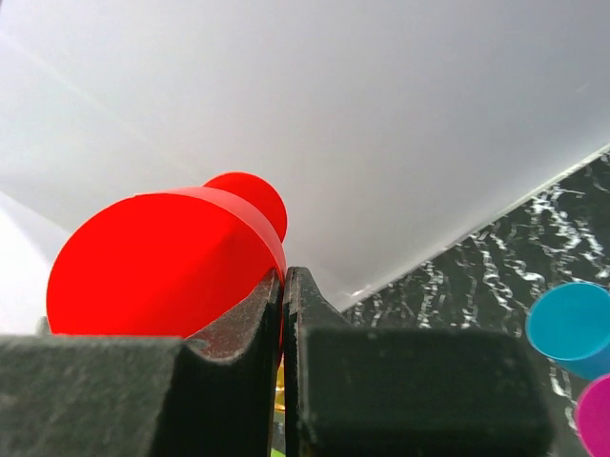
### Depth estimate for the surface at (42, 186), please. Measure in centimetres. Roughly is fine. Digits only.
91

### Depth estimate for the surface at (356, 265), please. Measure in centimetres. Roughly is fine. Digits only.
94

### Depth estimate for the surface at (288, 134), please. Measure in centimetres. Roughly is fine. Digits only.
76

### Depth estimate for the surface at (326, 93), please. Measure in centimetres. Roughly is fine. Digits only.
70

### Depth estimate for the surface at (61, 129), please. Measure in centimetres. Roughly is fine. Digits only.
82

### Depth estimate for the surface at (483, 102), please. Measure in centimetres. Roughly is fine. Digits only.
66

